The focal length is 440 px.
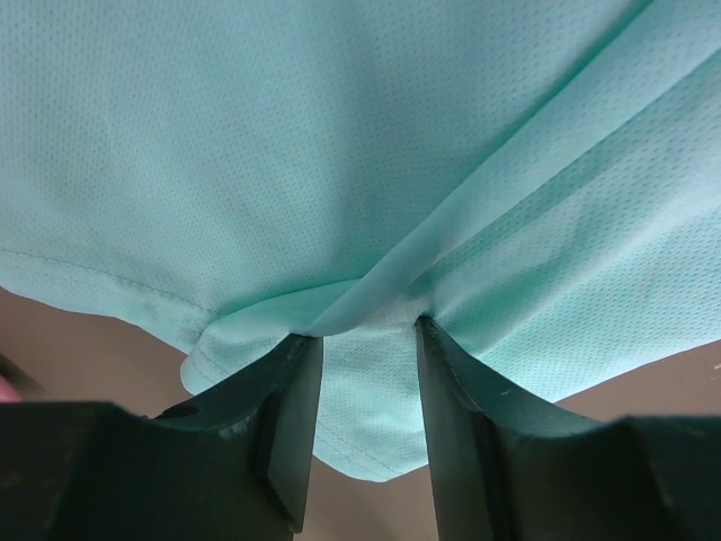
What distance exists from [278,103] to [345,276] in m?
0.06

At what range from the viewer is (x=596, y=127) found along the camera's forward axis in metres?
0.10

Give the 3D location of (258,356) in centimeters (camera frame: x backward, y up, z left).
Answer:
(-16.2, -3.1, 4.0)

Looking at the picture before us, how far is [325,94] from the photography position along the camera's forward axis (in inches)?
4.38

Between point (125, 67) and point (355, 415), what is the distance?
0.14 meters

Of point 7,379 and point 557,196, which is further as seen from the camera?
point 7,379

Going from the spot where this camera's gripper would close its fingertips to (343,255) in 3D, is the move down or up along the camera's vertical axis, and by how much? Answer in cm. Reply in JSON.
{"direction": "up", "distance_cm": 2.4}

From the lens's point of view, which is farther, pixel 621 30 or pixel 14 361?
pixel 14 361

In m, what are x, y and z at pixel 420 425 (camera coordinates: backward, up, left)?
(-0.177, -0.062, -0.022)

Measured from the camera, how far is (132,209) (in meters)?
0.14

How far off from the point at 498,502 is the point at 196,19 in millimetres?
118

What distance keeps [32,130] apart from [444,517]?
14.7 centimetres

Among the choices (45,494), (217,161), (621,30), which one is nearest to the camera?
(45,494)

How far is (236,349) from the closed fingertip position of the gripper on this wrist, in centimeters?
5.2

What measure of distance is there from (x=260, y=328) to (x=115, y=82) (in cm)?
8.4

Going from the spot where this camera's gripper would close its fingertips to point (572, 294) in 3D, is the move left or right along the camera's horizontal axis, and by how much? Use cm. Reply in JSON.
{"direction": "right", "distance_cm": 6.1}

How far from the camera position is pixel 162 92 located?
0.12m

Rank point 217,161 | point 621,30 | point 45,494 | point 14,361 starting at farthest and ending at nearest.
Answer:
point 14,361, point 217,161, point 621,30, point 45,494

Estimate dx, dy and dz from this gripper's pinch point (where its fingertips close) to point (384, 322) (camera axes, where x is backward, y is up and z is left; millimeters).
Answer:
(1, 2, -5)

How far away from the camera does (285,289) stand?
148 mm

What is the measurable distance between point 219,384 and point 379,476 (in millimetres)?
130

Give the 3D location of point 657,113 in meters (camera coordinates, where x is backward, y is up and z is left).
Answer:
(-0.102, 0.037, -0.068)

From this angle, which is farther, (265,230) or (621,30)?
(265,230)

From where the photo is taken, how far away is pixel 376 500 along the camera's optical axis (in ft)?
0.88

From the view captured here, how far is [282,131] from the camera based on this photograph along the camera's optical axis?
0.12m

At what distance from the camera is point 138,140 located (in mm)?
124

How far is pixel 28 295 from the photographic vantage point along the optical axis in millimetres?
163
